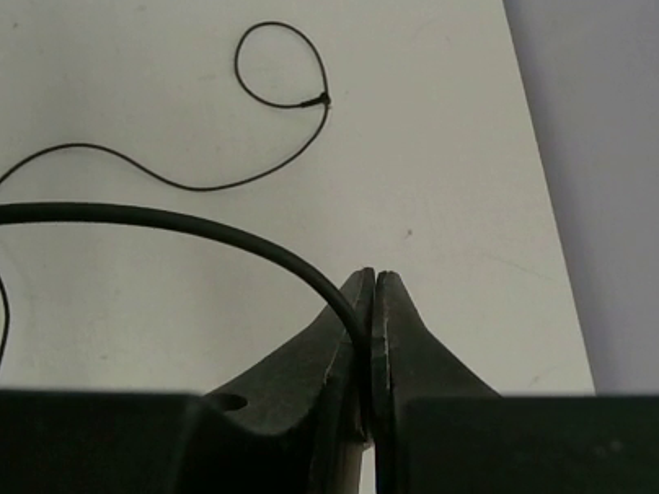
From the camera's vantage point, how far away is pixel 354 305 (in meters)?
0.119

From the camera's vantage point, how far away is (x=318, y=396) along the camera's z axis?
8.1 centimetres

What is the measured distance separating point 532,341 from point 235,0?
37.6 cm

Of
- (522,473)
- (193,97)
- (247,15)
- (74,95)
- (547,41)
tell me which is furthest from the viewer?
(547,41)

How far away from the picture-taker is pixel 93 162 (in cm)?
42.9

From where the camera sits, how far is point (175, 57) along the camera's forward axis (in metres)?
0.465

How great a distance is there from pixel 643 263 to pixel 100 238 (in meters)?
0.424

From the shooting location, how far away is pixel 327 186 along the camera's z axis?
0.496 meters

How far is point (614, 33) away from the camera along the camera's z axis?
1.710 ft

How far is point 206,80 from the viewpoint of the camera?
47.2cm

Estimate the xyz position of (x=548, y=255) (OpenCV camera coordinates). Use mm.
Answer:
(205, 8, 579)

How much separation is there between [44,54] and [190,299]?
0.184 meters

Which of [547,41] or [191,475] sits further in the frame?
[547,41]

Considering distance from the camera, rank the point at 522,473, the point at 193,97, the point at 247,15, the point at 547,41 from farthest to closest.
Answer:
the point at 547,41, the point at 247,15, the point at 193,97, the point at 522,473

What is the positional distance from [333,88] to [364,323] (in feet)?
1.407

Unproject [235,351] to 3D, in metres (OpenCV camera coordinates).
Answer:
(-0.062, 0.070, 0.443)

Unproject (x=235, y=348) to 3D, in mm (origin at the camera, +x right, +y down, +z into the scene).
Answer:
(-62, 68, 444)

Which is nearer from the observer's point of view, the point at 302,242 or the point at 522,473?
the point at 522,473

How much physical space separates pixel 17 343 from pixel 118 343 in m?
0.055

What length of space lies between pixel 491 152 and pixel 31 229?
1.237 ft

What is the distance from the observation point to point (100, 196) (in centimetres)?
42.6

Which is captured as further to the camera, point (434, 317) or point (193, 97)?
point (434, 317)

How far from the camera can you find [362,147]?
0.517 meters
